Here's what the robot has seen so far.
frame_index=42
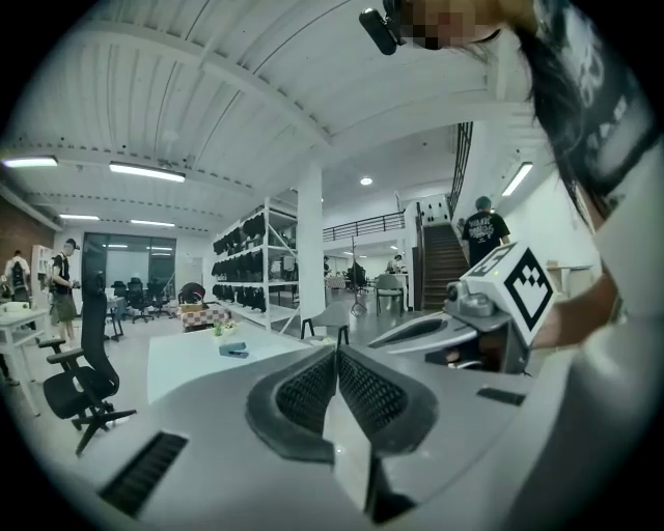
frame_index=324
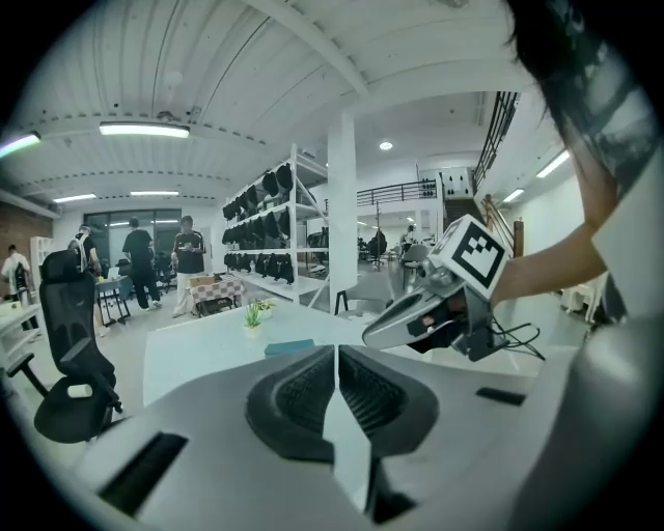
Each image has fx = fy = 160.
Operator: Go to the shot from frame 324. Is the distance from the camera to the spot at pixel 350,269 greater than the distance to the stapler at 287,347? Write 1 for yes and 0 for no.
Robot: 1
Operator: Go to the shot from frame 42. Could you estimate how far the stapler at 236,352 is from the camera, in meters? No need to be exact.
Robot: 0.5
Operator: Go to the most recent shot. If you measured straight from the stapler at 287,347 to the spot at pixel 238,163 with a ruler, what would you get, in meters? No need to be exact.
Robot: 3.9
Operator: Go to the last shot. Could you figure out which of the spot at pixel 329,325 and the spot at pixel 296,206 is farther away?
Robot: spot at pixel 296,206
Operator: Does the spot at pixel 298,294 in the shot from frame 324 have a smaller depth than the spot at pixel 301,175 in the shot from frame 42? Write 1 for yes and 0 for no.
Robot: 1
